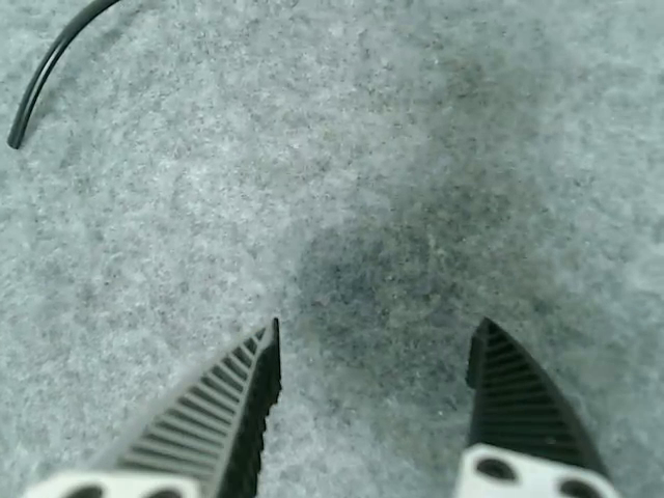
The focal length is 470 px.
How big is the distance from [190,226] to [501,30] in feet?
0.404

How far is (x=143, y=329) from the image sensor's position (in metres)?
0.156

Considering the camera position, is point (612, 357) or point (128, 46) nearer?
point (612, 357)

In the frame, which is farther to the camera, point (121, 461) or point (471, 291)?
point (471, 291)

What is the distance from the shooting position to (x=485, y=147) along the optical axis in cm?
15.2

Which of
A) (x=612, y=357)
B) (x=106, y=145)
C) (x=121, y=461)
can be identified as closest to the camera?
(x=121, y=461)

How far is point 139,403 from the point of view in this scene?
0.154 metres

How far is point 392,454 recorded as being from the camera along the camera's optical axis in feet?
0.467

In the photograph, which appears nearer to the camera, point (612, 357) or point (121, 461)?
point (121, 461)

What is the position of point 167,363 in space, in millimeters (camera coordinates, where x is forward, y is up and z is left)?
(154, -37, 53)

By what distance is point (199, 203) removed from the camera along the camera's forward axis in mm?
159

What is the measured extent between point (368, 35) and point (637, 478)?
162 millimetres

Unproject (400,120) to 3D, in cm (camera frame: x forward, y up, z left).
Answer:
(15.6, 4.3, -2.4)

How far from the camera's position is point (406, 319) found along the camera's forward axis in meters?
0.147

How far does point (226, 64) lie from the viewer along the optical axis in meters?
0.164

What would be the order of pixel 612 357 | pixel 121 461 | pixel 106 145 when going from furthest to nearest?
pixel 106 145 → pixel 612 357 → pixel 121 461

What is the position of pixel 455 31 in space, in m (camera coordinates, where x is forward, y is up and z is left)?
(0.158, 0.074, -0.043)

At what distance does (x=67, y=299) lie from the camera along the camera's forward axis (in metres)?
0.160

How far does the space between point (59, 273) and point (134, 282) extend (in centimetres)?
2.7

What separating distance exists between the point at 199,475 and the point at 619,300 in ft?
0.427

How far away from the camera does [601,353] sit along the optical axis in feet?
0.465

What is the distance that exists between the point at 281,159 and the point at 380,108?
3.7cm

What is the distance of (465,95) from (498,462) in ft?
0.385
